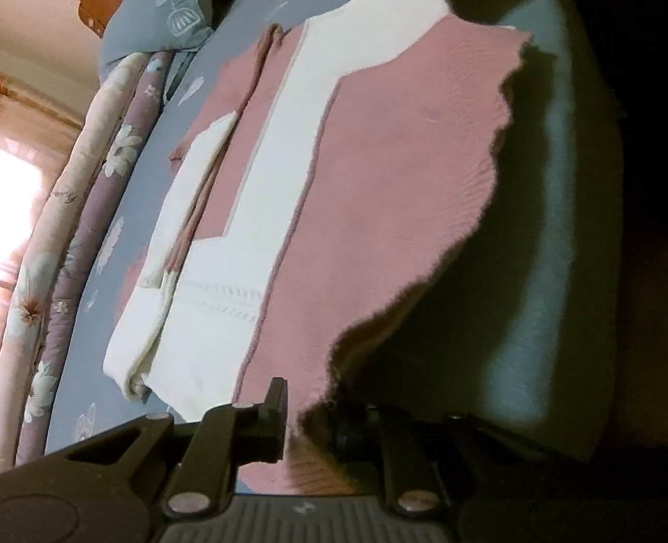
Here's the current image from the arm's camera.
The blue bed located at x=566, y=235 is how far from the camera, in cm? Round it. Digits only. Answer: 14
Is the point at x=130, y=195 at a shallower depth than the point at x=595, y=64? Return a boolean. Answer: false
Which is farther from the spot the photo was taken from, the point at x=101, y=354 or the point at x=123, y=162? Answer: point at x=123, y=162
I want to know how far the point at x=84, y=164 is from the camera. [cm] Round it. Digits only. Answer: 89
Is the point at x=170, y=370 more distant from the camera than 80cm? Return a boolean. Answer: false
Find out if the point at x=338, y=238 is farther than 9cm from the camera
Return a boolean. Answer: true
